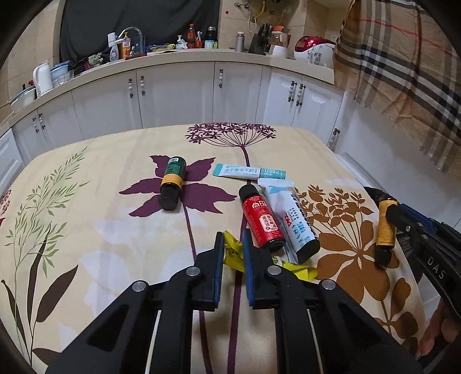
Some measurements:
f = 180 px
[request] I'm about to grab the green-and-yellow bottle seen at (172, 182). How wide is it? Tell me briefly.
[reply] Just about 2.3 centimeters.
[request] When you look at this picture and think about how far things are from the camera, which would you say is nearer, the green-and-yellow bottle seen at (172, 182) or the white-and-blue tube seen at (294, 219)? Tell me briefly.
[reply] That's the white-and-blue tube.
